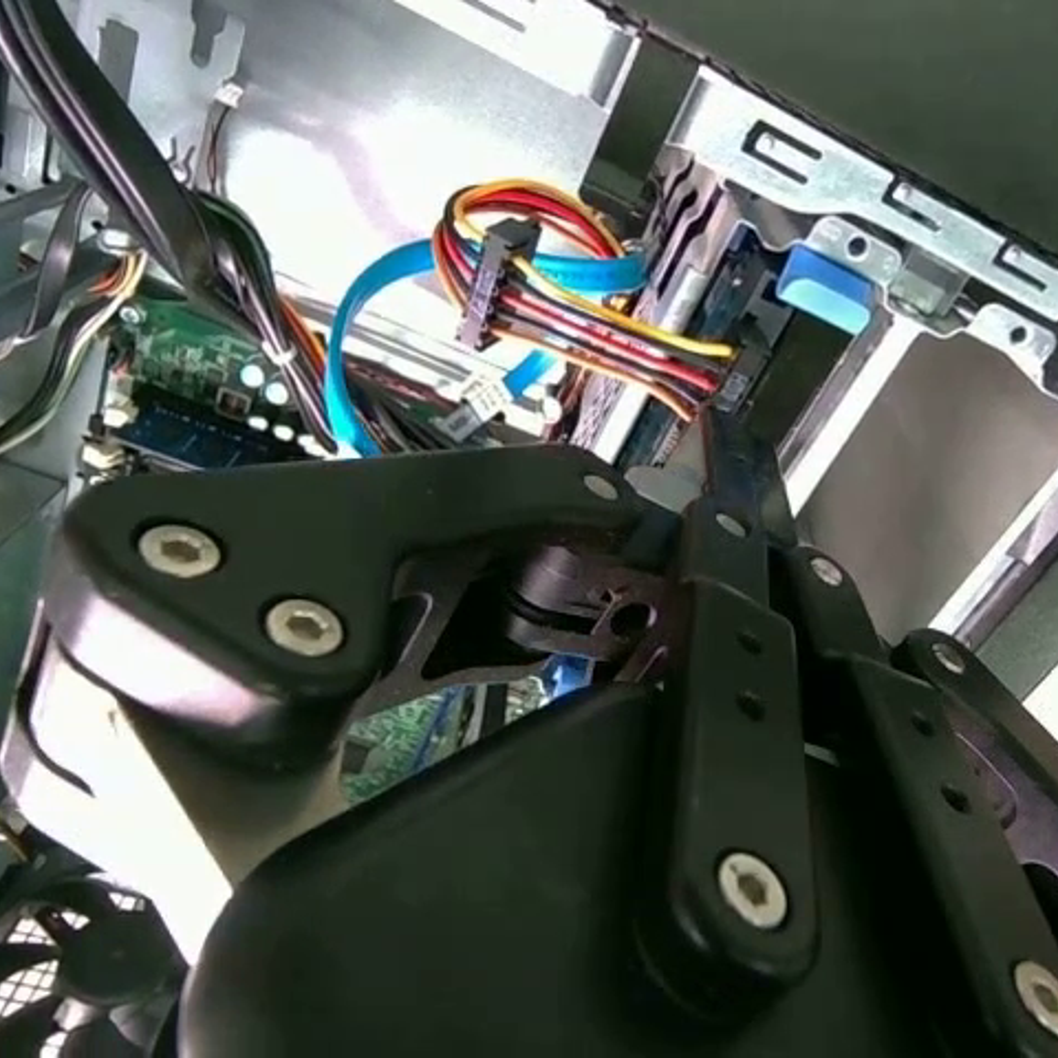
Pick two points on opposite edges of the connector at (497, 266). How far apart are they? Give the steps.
True size ≈ 2.5 cm
Edge pixels: (461, 341), (520, 220)
Size in pixels = √((520 − 461)² + (341 − 220)²) = 135 px
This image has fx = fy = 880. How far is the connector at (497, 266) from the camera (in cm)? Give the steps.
Depth = focal length × true size / size in pixels = 880 × 2.5 / 135 = 16.3 cm
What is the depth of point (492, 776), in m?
0.072
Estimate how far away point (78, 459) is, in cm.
33.6
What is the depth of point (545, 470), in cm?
10.9
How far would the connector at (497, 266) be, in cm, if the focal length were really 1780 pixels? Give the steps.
Depth = focal length × true size / size in pixels = 1780 × 2.5 / 135 = 33.0 cm
